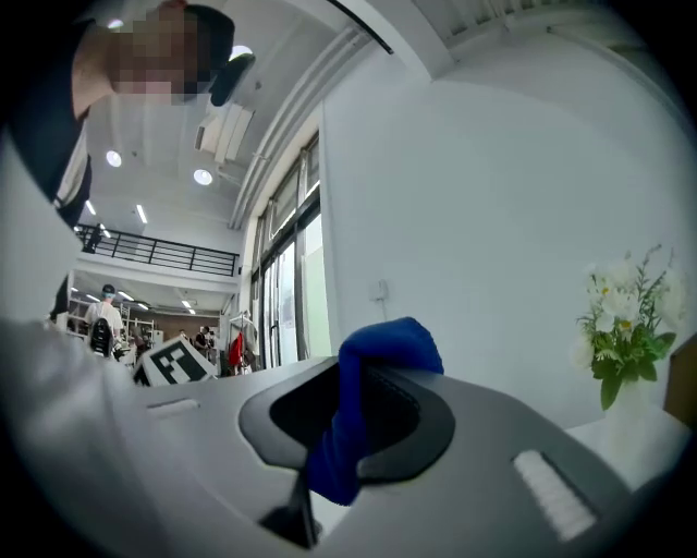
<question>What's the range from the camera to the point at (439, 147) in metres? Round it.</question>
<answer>0.6</answer>
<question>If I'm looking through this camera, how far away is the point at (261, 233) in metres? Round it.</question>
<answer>4.2</answer>
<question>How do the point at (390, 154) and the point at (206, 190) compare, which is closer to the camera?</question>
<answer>point at (390, 154)</answer>
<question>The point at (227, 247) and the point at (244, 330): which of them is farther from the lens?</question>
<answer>point at (227, 247)</answer>
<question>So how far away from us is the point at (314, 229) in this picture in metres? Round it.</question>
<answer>1.9</answer>
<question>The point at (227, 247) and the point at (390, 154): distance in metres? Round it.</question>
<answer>5.9</answer>
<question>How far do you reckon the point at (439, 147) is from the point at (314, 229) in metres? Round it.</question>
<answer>1.6</answer>
